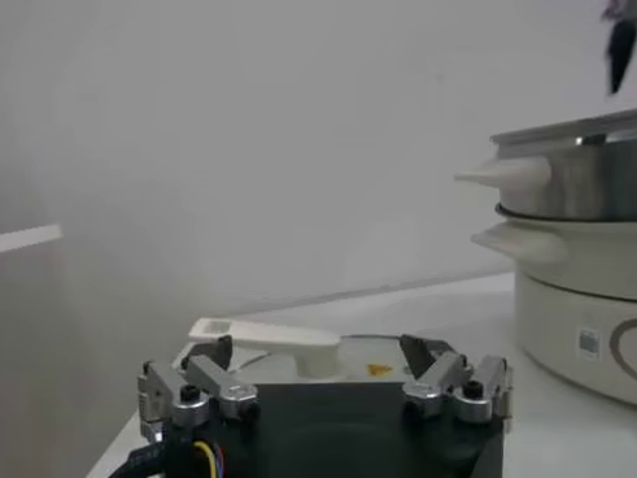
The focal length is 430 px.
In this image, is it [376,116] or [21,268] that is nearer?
[376,116]

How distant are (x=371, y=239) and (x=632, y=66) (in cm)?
47.0

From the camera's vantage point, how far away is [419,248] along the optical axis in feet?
2.376

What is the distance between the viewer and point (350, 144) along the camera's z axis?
69.7 cm

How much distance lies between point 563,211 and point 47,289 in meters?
0.812

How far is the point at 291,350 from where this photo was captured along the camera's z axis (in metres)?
0.386

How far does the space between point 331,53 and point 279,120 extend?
13.0 centimetres

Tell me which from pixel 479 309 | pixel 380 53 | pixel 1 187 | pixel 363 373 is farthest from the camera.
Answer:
pixel 1 187

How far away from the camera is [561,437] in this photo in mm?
315

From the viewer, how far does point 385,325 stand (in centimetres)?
58.2

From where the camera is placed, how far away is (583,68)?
2.199 ft

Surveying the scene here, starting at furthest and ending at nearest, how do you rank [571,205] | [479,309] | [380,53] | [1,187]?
[1,187] → [380,53] → [479,309] → [571,205]

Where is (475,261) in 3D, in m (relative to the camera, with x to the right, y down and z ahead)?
(0.261, 0.038, 0.725)

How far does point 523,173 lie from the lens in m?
0.339

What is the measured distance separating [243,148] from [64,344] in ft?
1.646

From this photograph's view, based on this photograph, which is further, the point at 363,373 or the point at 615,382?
the point at 363,373

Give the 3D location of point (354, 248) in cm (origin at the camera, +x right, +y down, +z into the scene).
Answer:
(6.1, 1.7, 72.7)

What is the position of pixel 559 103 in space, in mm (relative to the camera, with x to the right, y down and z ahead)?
(374, -210, 680)

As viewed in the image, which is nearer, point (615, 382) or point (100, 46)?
point (615, 382)

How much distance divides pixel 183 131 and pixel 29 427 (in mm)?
664

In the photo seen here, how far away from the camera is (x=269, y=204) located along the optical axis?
717 mm

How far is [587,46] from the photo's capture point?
2.180 feet

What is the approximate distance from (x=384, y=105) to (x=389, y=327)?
1.144 feet
